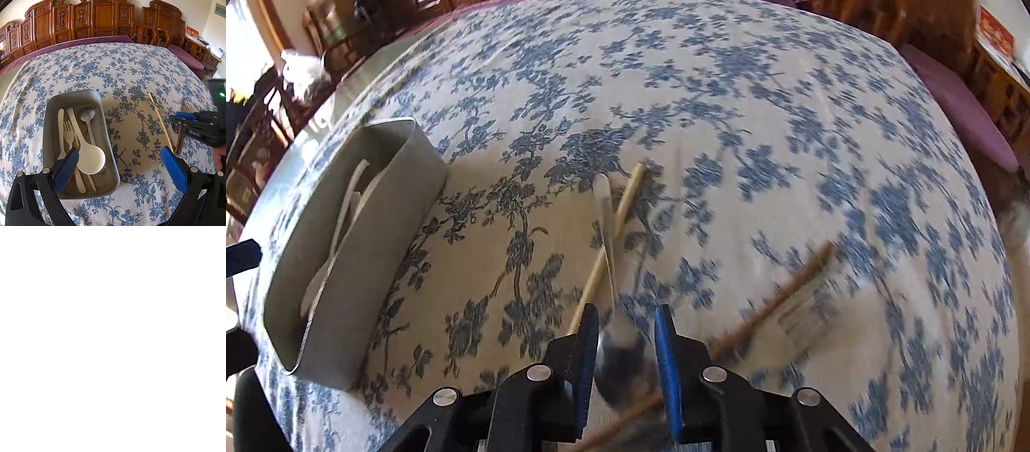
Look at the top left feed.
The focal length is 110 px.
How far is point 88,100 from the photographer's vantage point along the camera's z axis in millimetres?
254

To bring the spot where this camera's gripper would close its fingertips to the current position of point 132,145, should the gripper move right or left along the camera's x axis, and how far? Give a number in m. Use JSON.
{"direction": "right", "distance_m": 0.033}

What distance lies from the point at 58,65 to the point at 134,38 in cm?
91.9

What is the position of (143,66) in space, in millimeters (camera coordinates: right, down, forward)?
(126, -197, 406)

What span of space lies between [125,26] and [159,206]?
143.5 centimetres

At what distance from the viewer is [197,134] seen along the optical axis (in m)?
0.134

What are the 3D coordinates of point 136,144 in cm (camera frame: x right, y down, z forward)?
(5.0, 6.7, 21.9)

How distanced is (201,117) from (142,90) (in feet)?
0.629

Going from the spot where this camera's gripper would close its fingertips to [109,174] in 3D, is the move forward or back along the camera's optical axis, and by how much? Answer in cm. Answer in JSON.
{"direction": "forward", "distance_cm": 5.2}

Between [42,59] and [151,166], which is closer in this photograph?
[151,166]

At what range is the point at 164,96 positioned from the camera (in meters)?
0.310

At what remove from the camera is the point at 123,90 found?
1.019ft

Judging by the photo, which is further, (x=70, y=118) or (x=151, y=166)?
(x=70, y=118)

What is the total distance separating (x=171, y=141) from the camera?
0.732ft

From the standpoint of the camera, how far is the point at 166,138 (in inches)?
9.00

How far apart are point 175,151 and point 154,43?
80.0 cm

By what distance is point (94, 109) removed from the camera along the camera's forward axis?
26.0 cm

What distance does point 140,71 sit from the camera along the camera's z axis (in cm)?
37.2

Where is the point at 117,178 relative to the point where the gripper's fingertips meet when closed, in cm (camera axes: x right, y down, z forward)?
(-0.3, 5.8, 1.3)

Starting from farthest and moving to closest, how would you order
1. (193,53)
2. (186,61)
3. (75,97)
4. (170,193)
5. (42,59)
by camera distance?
(193,53)
(186,61)
(42,59)
(75,97)
(170,193)

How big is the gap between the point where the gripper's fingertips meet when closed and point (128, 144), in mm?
97

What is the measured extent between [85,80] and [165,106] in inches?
10.35

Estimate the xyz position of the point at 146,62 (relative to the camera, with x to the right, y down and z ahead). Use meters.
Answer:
(0.147, -0.236, 0.434)

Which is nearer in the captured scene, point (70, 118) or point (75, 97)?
point (70, 118)

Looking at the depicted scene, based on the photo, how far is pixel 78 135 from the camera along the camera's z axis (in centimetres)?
20.3

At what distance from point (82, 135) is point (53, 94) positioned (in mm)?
184

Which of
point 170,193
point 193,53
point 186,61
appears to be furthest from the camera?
point 193,53
